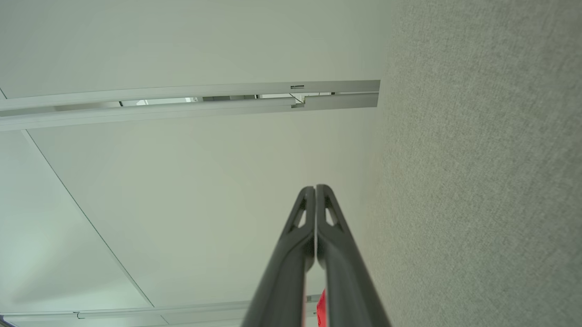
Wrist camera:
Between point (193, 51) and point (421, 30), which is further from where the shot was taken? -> point (193, 51)
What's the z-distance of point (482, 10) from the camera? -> 6.4 inches
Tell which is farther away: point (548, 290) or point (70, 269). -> point (70, 269)
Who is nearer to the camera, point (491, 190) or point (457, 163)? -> point (491, 190)
